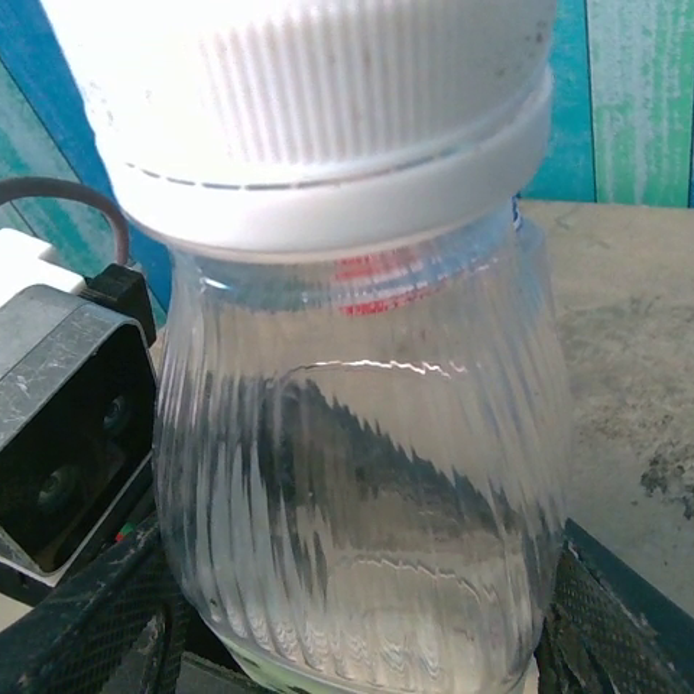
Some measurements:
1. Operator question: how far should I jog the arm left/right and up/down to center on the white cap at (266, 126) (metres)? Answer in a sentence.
The lateral and vertical move bringing the gripper in line with the white cap at (266, 126) is 0.010 m left and 0.066 m up.
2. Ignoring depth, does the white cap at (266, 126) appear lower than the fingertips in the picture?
No.
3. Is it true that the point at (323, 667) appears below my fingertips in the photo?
Yes.
